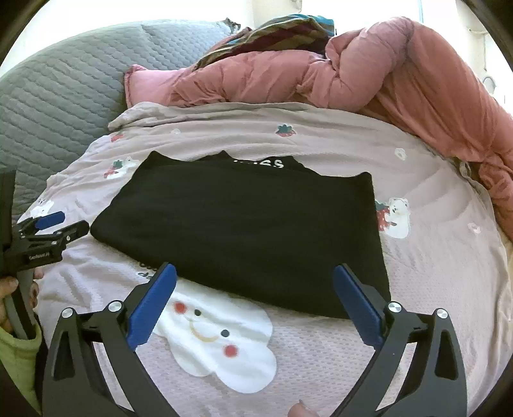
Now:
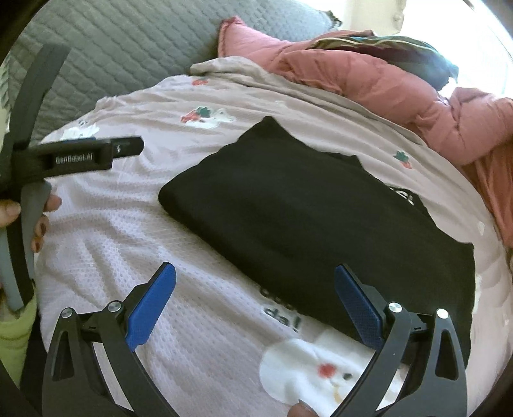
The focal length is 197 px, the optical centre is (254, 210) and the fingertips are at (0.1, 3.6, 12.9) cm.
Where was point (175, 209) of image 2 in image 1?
[104, 238]
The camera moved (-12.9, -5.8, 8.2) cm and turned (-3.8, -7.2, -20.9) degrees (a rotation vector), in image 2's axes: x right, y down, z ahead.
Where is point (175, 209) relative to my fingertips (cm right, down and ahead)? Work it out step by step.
Same point in image 1: (104, 238)
Lens distortion: too large to triangulate
Depth ≈ 17.3 cm
Right of the camera ≈ -7.4 cm
Down from the camera ≈ -0.1 cm
From the fingertips = (right, down, depth) - fingertips = (-7.4, -0.1, 17.3) - (0.1, 3.6, 12.9) = (-7.5, -3.7, 4.4) cm
Between the fingers? no
